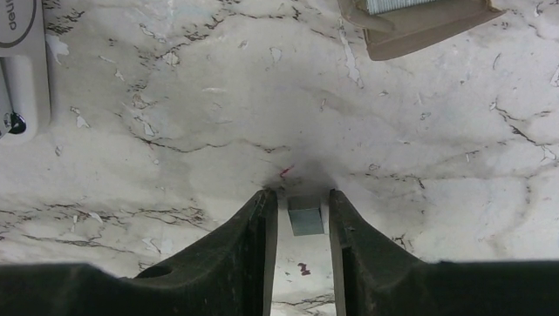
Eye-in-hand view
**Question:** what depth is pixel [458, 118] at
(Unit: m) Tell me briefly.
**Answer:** Roughly 0.123 m from the viewpoint.

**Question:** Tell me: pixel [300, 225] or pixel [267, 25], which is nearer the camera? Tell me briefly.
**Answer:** pixel [267, 25]

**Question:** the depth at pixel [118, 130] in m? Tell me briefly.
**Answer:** Depth: 0.140 m.

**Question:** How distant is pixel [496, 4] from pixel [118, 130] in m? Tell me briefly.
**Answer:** Roughly 0.129 m in a straight line.

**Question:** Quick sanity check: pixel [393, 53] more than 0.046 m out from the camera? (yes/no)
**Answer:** yes

